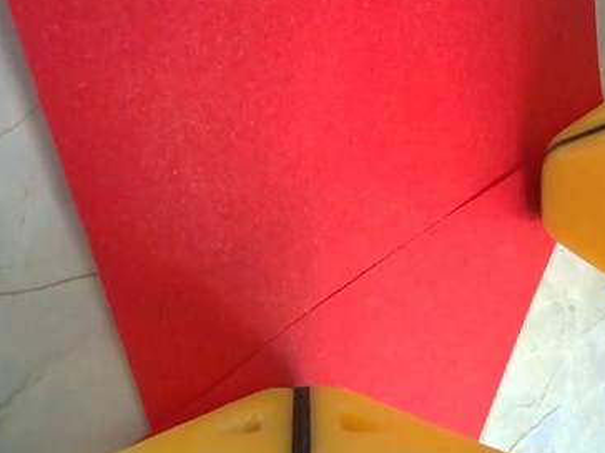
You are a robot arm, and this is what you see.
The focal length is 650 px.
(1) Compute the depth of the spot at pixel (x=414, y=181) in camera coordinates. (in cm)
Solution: 9.9 centimetres.
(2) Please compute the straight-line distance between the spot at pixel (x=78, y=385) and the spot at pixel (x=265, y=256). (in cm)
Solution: 2.8 centimetres.
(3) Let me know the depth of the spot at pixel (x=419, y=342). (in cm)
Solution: 10.8 centimetres.
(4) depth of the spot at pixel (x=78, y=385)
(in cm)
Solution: 7.8 centimetres.
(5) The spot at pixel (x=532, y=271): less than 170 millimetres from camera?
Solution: Yes.
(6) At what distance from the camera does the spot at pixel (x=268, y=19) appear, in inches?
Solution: 3.1 inches.
